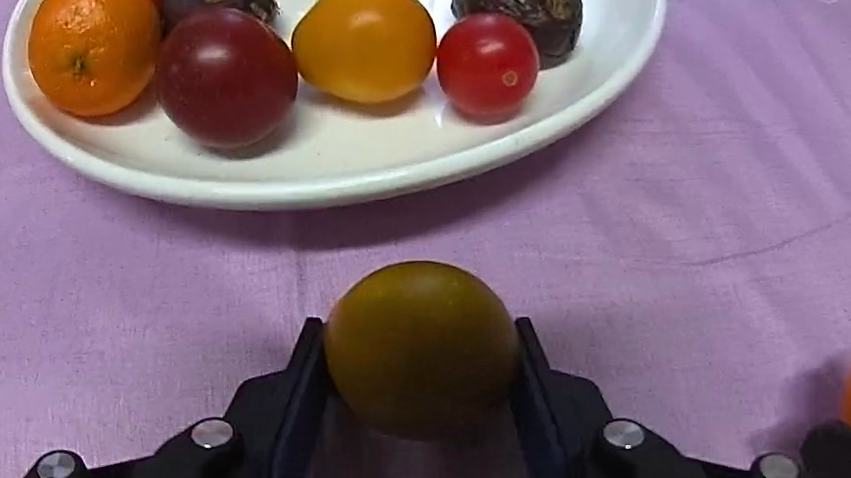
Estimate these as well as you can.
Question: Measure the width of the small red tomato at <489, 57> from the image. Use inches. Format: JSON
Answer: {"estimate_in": 1.1}

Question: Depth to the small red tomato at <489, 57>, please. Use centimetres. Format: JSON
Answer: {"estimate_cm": 13.7}

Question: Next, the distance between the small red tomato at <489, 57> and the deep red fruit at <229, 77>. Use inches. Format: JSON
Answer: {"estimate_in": 2.7}

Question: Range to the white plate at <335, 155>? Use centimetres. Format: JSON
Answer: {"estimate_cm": 14.9}

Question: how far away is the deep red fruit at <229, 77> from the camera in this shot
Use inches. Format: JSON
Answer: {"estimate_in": 5.0}

